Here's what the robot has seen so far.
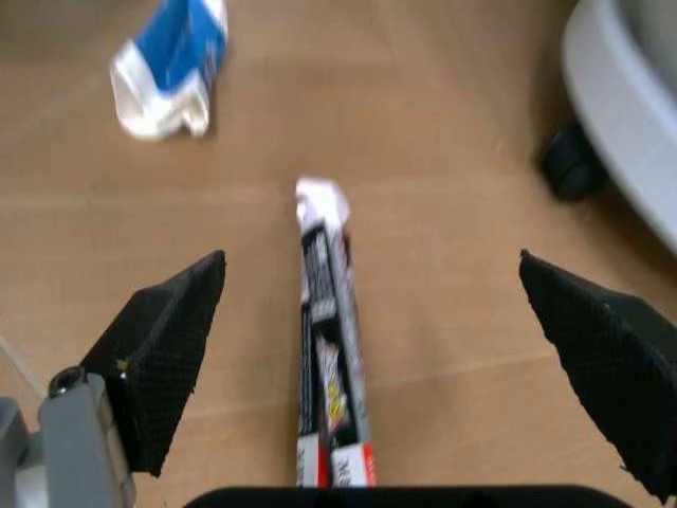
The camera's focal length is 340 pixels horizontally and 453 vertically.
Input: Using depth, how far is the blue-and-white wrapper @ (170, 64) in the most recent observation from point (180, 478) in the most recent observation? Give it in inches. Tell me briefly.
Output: That's roughly 10.1 in.
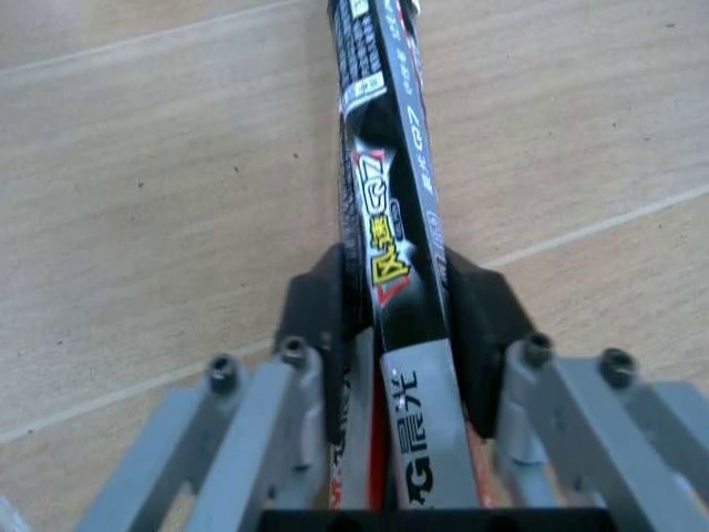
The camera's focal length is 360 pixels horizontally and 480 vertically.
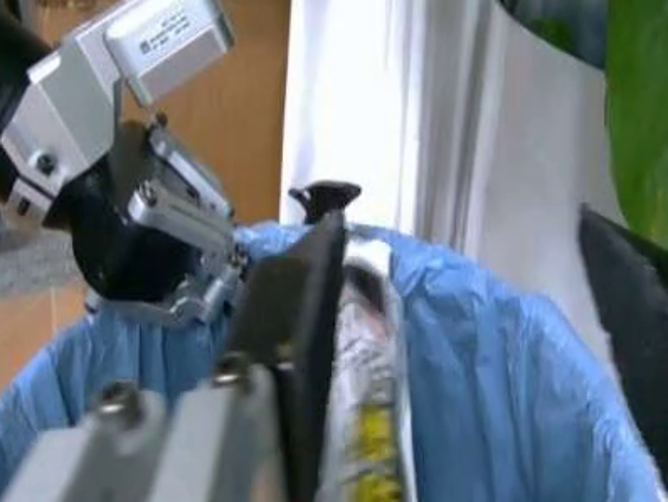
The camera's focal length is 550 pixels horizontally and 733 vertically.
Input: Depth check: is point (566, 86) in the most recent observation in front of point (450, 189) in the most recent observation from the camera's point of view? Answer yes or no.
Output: Yes.
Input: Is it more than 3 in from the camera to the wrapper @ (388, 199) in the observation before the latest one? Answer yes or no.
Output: Yes.
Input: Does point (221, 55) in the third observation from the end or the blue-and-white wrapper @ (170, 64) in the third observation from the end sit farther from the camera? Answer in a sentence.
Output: Point (221, 55) in the third observation from the end is deeper.
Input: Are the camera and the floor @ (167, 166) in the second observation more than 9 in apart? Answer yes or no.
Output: No.
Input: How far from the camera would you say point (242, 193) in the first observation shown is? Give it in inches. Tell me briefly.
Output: Depth: 12.0 in.
